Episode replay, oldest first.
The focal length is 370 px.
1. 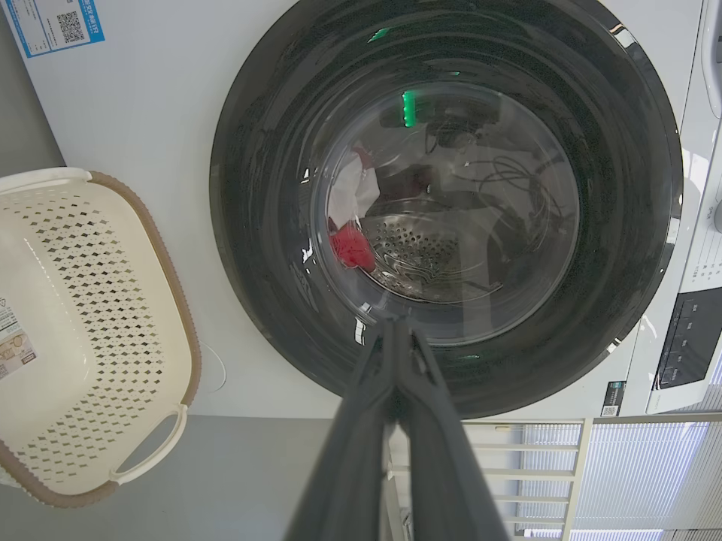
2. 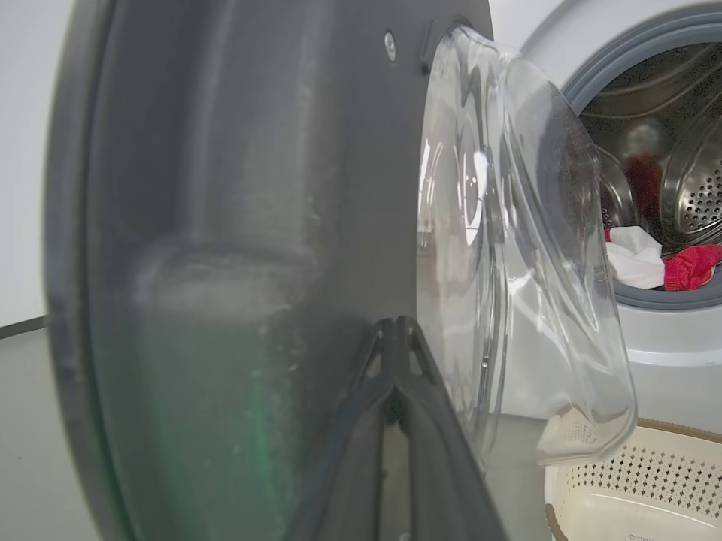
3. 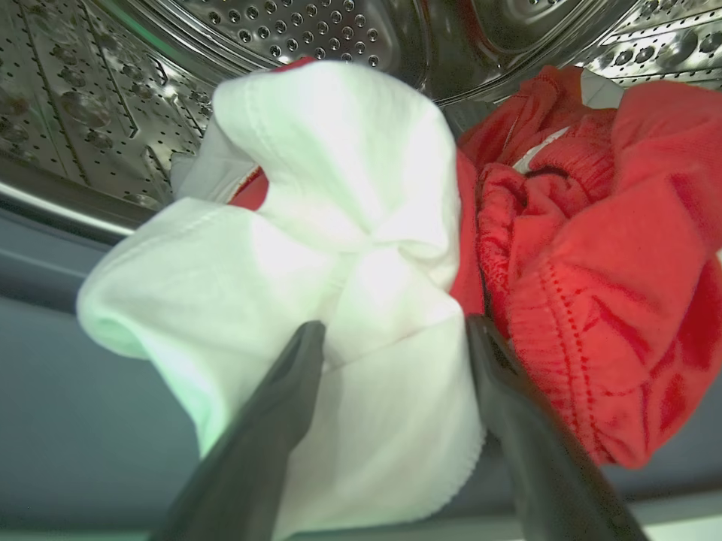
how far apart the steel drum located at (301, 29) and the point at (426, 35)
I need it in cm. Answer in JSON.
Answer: {"estimate_cm": 9.7}
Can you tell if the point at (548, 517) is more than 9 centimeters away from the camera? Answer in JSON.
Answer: {"estimate": false}
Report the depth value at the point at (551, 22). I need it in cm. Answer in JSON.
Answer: {"estimate_cm": 26.3}
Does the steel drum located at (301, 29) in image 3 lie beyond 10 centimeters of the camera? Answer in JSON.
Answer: {"estimate": true}
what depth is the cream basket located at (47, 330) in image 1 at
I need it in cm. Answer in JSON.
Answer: {"estimate_cm": 44.1}
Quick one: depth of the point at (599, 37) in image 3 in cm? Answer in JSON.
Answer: {"estimate_cm": 25.2}
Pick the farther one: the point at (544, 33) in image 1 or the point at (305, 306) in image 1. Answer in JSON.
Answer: {"estimate": "point at (305, 306) in image 1"}
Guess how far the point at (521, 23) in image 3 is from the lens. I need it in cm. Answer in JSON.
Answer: {"estimate_cm": 26.4}
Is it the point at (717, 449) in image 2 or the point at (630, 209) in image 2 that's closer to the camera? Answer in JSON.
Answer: {"estimate": "point at (717, 449) in image 2"}
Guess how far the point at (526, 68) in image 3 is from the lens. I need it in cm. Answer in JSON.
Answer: {"estimate_cm": 28.4}
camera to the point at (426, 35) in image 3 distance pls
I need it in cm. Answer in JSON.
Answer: {"estimate_cm": 27.5}
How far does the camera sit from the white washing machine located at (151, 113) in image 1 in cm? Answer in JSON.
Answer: {"estimate_cm": 39.5}
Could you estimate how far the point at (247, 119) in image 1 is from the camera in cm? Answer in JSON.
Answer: {"estimate_cm": 34.3}
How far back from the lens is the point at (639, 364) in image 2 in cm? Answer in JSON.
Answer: {"estimate_cm": 43.6}
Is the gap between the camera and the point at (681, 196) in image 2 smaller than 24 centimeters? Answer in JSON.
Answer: {"estimate": false}
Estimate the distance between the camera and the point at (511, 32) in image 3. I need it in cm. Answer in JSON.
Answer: {"estimate_cm": 26.9}
